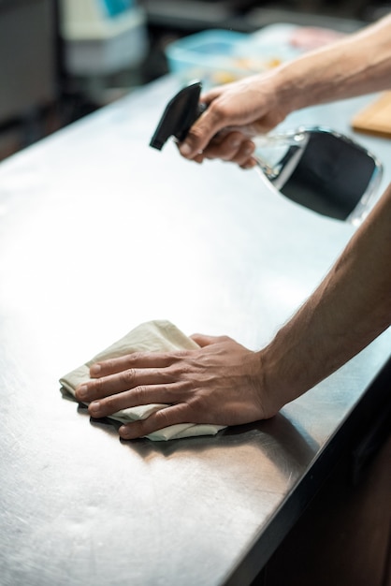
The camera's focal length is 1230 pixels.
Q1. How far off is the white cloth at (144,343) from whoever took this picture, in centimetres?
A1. approx. 122.4 cm

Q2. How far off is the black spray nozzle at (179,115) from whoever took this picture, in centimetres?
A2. approx. 136.8 cm

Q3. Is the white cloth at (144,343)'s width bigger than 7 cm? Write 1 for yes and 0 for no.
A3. 1

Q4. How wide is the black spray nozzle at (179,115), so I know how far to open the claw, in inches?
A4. approx. 1.4 in

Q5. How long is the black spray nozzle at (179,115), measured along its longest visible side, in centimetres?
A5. approx. 8.8 cm

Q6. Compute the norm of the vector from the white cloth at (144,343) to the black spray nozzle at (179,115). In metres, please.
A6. approx. 0.288 m

